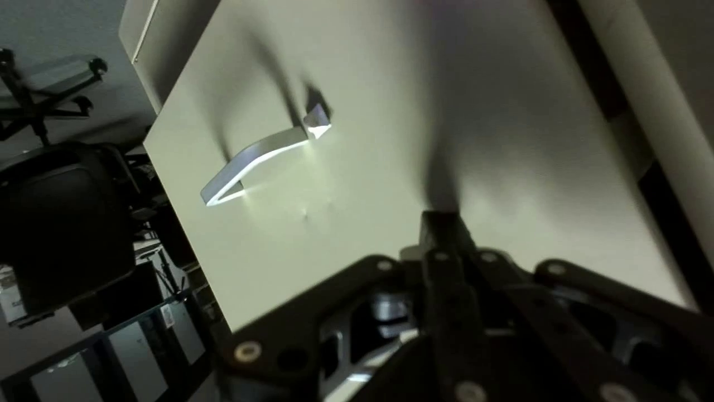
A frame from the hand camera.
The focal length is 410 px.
What distance is there between the spot at pixel <342, 119> and the spot at pixel <647, 324>? Use centimeters. No need to be exact. Answer in JSON. -> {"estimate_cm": 14}
Can you tell how far the spot at pixel <342, 119> is from the camera? Use centimeters. No need to be exact. Answer in JSON. -> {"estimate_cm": 20}
How far away from the viewer does the spot at pixel <275, 360> sit? Use centimeters. No need to be exact. Answer in JSON. -> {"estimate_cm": 8}
camera to the spot at pixel <647, 324> distance pls
Use centimeters. No need to be exact. Answer in JSON. -> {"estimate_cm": 10}
